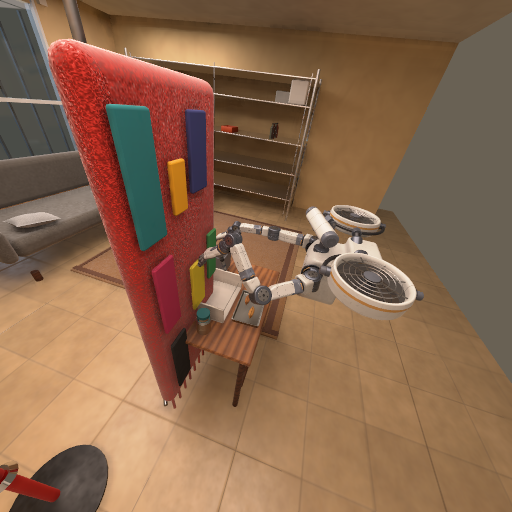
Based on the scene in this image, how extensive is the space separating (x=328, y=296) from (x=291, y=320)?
4.429 feet

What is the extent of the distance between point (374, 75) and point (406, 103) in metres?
0.745

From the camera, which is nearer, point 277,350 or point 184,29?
point 277,350

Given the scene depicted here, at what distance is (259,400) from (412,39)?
539.3 centimetres

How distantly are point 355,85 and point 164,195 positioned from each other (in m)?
4.612

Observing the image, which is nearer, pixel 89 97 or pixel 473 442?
pixel 89 97

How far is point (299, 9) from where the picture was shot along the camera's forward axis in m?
2.851

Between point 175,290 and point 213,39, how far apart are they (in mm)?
5213

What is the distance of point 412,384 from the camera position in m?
1.906

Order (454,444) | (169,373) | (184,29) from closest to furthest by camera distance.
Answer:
(169,373)
(454,444)
(184,29)

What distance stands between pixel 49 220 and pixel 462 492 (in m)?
4.213

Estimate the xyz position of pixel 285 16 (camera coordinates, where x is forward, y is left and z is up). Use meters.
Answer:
(3.121, -0.445, 3.609)

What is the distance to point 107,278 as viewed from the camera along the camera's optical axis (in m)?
2.465

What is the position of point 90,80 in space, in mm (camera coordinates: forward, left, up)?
(434, 347, 368)

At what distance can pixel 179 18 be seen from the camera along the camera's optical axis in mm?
3831

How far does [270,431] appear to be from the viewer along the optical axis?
1502mm

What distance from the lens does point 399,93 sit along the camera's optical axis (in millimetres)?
3604

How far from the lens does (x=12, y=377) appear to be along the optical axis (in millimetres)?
1578

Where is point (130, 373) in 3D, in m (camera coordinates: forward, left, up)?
(1.698, 1.029, -0.963)

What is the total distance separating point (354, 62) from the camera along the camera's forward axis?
11.674ft

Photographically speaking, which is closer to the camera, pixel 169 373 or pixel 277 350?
pixel 169 373

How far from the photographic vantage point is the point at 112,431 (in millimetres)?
1399

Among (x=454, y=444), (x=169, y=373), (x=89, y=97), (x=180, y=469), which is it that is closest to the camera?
(x=89, y=97)
